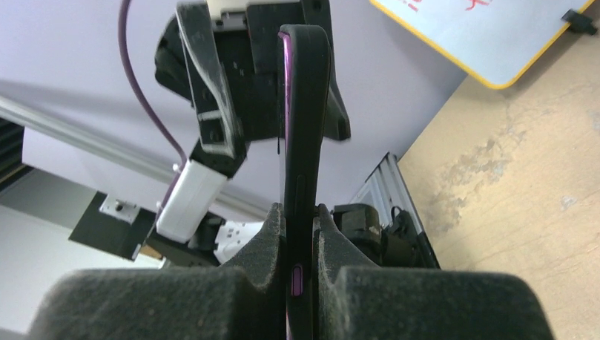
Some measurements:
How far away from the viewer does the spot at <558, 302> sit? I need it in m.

roughly 0.305 meters

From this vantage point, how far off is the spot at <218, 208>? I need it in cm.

roughly 84.3 centimeters

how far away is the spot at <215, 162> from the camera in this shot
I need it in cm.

roughly 37.9 centimeters

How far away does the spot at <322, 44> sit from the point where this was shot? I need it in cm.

roughly 8.0 centimeters

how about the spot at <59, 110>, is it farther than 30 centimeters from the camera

yep

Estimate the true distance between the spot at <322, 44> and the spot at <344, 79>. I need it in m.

roughly 0.612 meters

